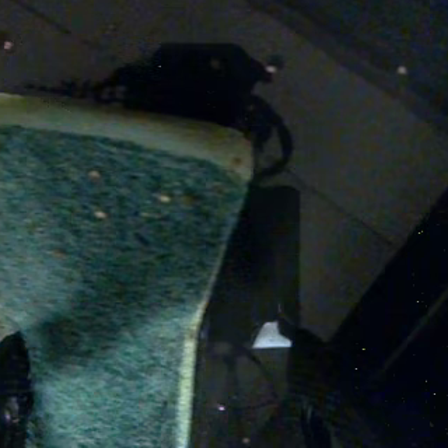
The straight-line distance between the gripper tips and the green sponge is 4.0 centimeters.
